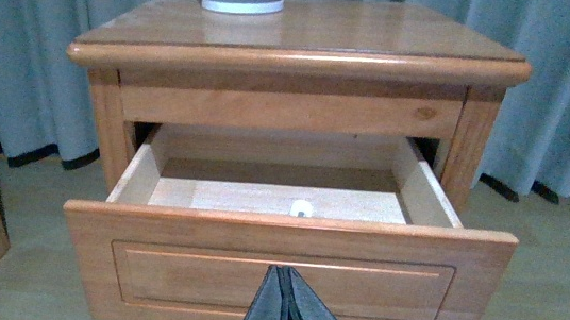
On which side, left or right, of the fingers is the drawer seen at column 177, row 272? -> left
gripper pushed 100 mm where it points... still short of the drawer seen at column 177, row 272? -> yep
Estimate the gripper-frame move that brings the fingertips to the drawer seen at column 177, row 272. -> left by 65 mm, down by 184 mm, forward by 218 mm
